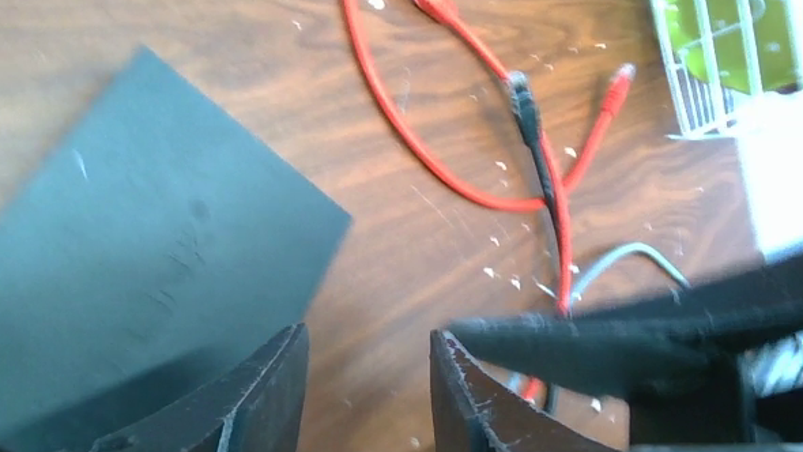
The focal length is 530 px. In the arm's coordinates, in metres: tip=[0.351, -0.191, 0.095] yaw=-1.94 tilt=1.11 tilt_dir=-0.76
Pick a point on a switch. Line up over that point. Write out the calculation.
Switch: at (129, 272)
Going straight down, the gripper lands at: (246, 333)
Error right in the picture ≈ -0.049 m
Error up in the picture ≈ 0.020 m
Picture right, in the arm's axes = (cos(yaw), sin(yaw)) = (cos(-1.94), sin(-1.94)) = (-0.361, -0.933)
Picture up, in the arm's axes = (-sin(yaw), cos(yaw)) = (0.933, -0.361)
Move = error right × picture right + error up × picture up = -0.049 × (-0.361, -0.933) + 0.020 × (0.933, -0.361) = (0.036, 0.038) m
New position = tip + move = (0.351, -0.191) + (0.036, 0.038) = (0.387, -0.153) m
Distance to move = √(0.036² + 0.038²) = 0.052 m
Already lined up (within 0.02 m)? 0.052 ≥ 0.02, so no
